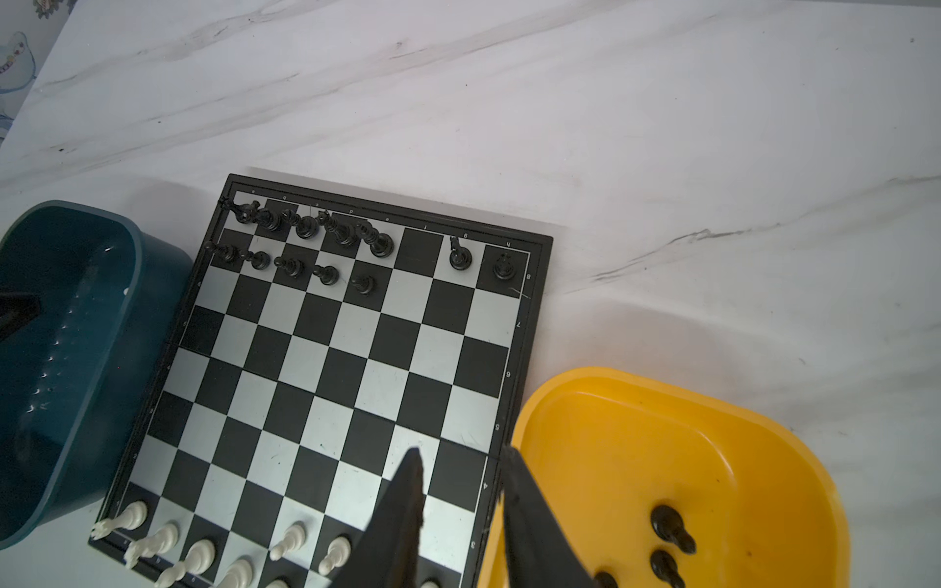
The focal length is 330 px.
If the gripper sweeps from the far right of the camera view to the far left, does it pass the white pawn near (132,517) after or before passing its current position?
after
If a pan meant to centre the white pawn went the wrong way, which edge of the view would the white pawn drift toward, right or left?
left
